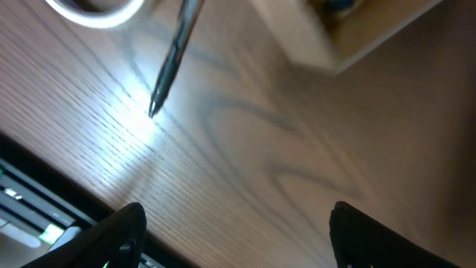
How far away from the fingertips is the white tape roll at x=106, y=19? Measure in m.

0.177

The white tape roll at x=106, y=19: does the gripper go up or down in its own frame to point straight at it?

up

